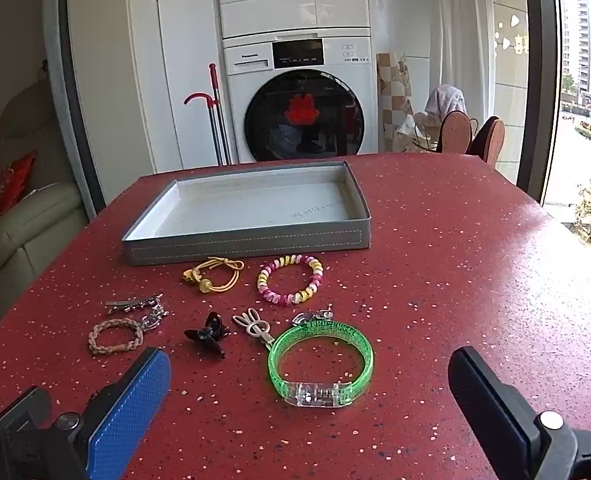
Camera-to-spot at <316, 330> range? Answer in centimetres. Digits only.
25.4
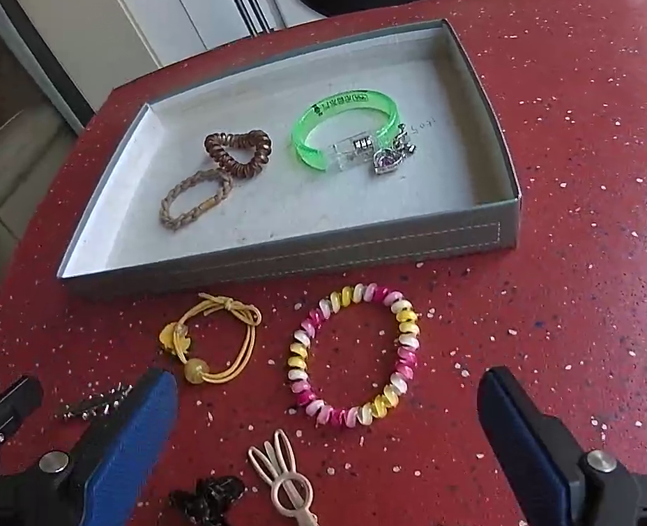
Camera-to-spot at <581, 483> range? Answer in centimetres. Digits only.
6.2
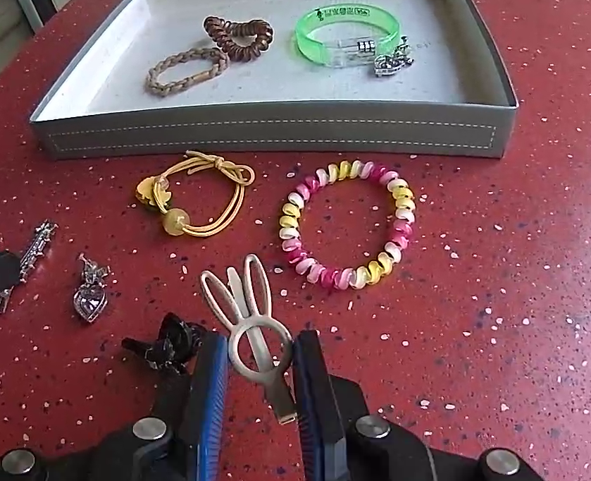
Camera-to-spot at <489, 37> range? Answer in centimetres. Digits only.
23.2
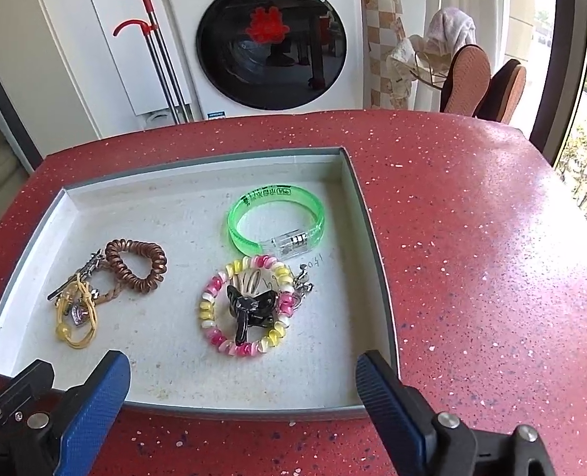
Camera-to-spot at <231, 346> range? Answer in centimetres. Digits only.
18.2
